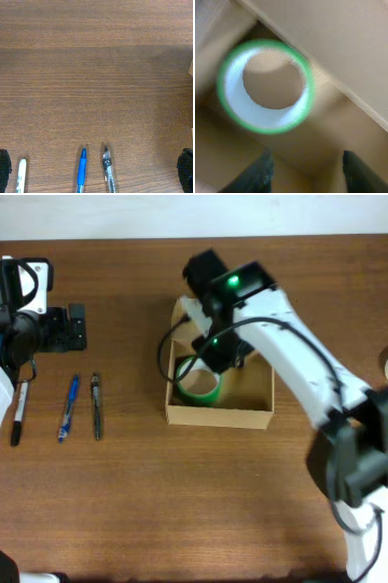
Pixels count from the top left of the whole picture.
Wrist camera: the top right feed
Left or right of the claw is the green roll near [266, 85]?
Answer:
left
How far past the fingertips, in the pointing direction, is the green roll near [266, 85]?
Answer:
119 mm
